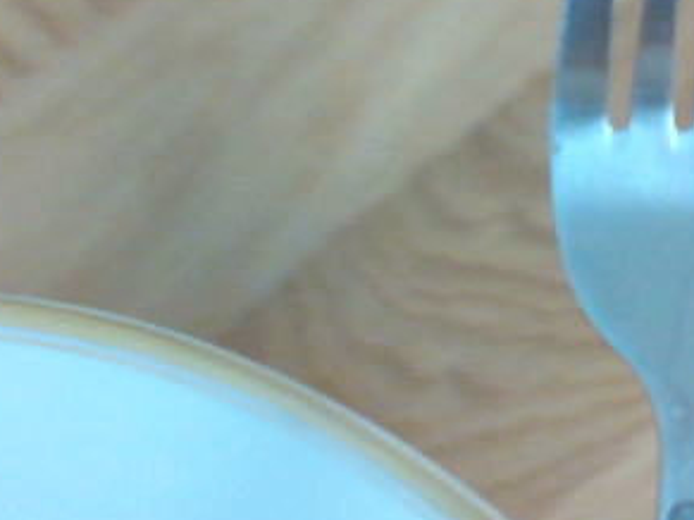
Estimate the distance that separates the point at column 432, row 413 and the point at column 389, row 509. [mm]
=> The point at column 432, row 413 and the point at column 389, row 509 sit about 25 mm from each other.
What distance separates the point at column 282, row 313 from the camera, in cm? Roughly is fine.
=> The point at column 282, row 313 is at a depth of 22 cm.
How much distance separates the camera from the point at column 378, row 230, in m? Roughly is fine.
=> The depth of the point at column 378, row 230 is 0.22 m.
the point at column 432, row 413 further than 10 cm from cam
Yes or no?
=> yes
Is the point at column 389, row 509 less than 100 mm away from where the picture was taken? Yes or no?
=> no
